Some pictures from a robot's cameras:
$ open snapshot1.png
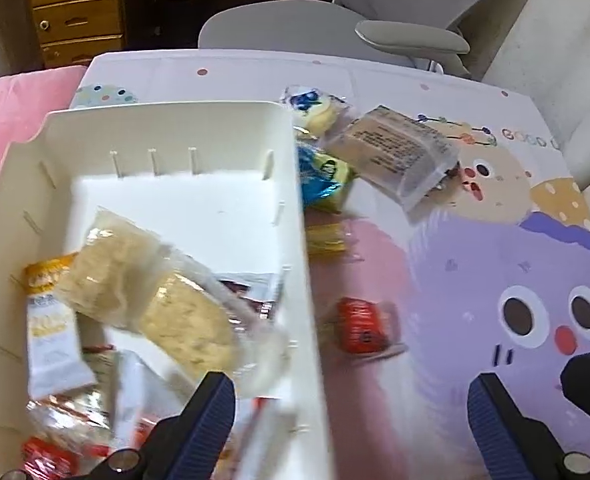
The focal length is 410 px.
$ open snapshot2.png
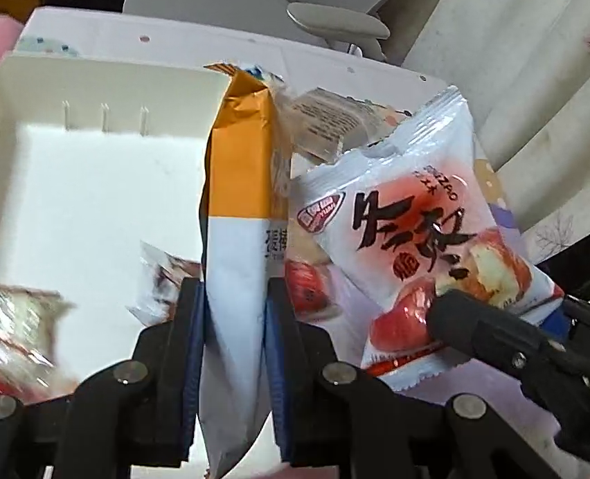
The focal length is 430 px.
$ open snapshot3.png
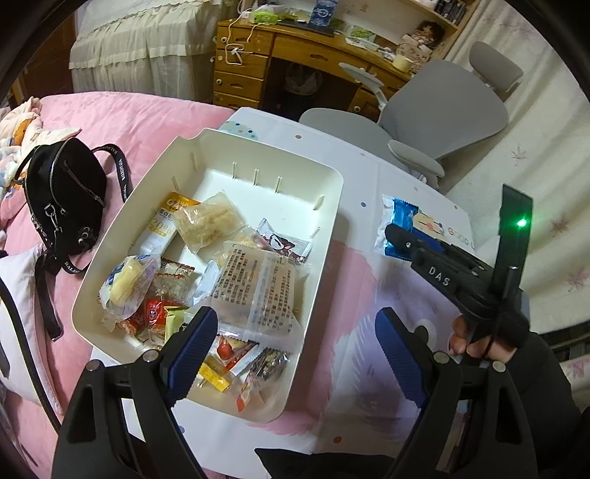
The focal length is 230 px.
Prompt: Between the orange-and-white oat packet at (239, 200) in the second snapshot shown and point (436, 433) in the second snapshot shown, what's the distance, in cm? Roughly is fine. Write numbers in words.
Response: eight centimetres

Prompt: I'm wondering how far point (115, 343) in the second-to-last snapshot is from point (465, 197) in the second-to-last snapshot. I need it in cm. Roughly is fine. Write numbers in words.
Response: twenty-six centimetres

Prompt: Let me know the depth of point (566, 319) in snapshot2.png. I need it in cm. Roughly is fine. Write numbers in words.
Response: seventeen centimetres

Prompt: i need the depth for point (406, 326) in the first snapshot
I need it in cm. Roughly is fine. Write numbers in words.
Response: thirty-four centimetres

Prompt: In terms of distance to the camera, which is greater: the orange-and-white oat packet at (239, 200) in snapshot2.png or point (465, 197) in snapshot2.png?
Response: point (465, 197) in snapshot2.png

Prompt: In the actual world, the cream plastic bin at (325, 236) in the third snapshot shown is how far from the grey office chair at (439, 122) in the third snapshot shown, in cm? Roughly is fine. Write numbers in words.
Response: seventy-two centimetres

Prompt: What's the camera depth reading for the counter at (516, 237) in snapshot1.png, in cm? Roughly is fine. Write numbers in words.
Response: forty-one centimetres

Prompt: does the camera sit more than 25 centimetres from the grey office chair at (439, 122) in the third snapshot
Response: yes

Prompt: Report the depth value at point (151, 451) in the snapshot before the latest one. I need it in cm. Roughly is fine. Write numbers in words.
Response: seven centimetres

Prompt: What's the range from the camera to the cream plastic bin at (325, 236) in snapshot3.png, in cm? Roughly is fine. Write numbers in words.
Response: twenty-seven centimetres

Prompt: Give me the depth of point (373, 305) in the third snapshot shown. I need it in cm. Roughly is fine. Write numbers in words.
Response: thirty-three centimetres

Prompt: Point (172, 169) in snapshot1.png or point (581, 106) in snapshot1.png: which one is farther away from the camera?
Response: point (581, 106) in snapshot1.png

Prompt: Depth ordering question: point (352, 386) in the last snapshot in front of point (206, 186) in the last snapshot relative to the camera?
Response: yes

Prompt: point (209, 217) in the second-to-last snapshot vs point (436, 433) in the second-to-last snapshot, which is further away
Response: point (209, 217) in the second-to-last snapshot

